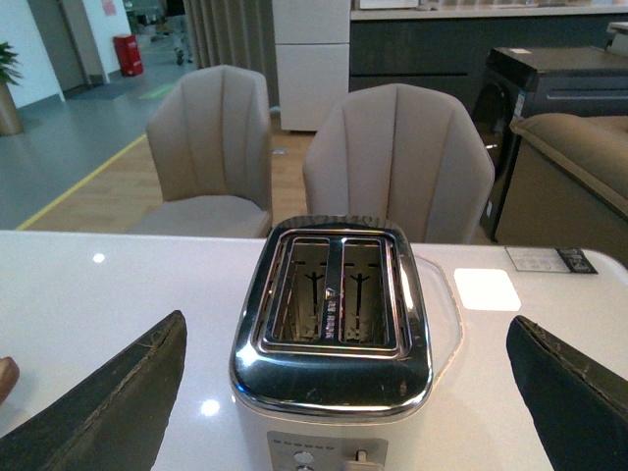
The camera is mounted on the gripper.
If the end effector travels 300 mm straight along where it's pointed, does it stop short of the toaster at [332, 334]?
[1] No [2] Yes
1
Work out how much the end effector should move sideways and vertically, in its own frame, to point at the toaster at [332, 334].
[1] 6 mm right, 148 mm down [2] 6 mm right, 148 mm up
1
